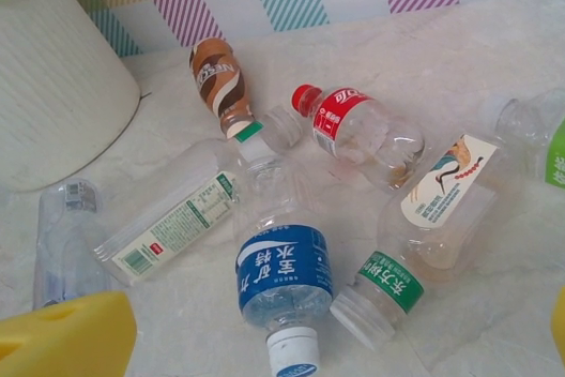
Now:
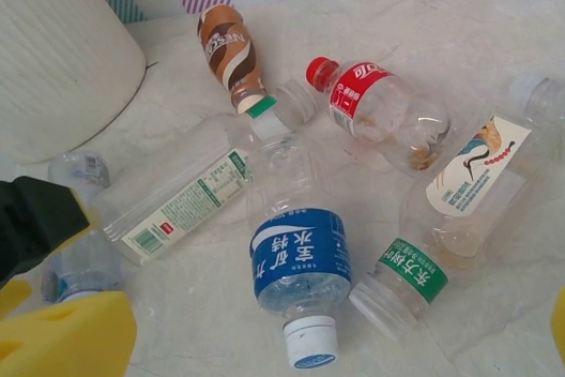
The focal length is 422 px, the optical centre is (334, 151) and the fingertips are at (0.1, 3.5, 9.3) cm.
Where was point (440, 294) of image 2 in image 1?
[417, 305]
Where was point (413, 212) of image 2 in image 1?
[389, 226]
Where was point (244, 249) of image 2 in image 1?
[231, 267]
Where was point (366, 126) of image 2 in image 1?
[349, 149]
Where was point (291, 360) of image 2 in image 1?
[273, 371]
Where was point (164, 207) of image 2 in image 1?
[153, 227]
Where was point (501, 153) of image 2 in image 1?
[470, 168]
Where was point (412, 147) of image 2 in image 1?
[390, 166]
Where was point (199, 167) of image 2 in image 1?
[188, 189]
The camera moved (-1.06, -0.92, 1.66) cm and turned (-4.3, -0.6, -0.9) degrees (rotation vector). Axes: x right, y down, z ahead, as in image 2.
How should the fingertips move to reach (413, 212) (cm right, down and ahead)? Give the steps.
In image 1: (389, 226)
Lens distortion: small
Without the rotation = (389, 226) rotated by (4.3, 0.6, 0.9) degrees = (392, 195)
Parallax in x = 392 - 413 = -21 px
Pixels from centre = 392 - 334 = 58 px
Depth = (focal length × move right - pixels from centre × move ahead) / parallax = (422 × (-1.06) - 58 × 1.66) / (-21) = (-447.32 - 96.28) / (-21) = -543.6 / (-21) = 25.9 cm
Right of the camera = (x - centre x) × depth / focal length = (413 - 334) × 25.9 / 422 = 4.8 cm
Down from the camera = (y - centre y) × depth / focal length = (212 - 151) × 25.9 / 422 = 3.7 cm
From the fingertips = (right, down, depth) - fingertips = (4.8, 3.7, 25.9) - (0.1, 3.5, 9.3) = (4.7, 0.2, 16.6) cm
Is that point where the fingertips would close? no
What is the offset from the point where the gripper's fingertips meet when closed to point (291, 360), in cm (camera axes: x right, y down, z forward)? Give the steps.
In image 1: (273, 371)
Lens distortion: small
Without the rotation = (273, 371) rotated by (4.3, 0.6, 0.9) degrees = (276, 331)
Parallax in y = 331 - 360 = -29 px
Pixels from centre = 331 - 151 = 180 px
Depth = (focal length × move down - pixels from centre × move ahead) / parallax = (422 × (-0.92) - 180 × 1.66) / (-29) = (-388.24 - 298.8) / (-29) = -687.04 / (-29) = 23.7 cm
Right of the camera = (x - centre x) × depth / focal length = (291 - 334) × 23.7 / 422 = -2.4 cm
Down from the camera = (y - centre y) × depth / focal length = (360 - 151) × 23.7 / 422 = 11.7 cm
From the fingertips = (right, down, depth) - fingertips = (-2.4, 11.7, 23.7) - (0.1, 3.5, 9.3) = (-2.5, 8.2, 14.4) cm
Is that point where the fingertips would close? no
